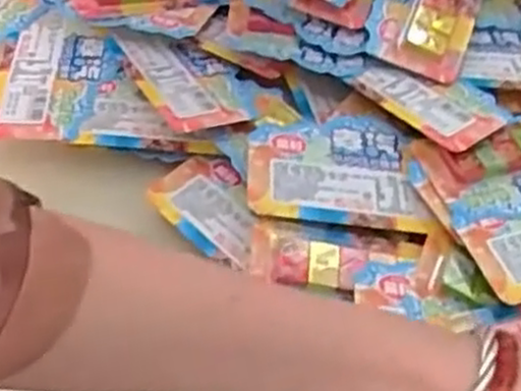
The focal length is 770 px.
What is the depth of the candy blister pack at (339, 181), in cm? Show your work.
Opposite edges: (246, 192), (431, 214)
True span ≈ 11.3 cm
Span in pixels = √((431 - 246)² + (214 - 192)²) = 186 px
Depth = focal length · true span / span in pixels = 770 · 11.3 / 186 = 46.8 cm
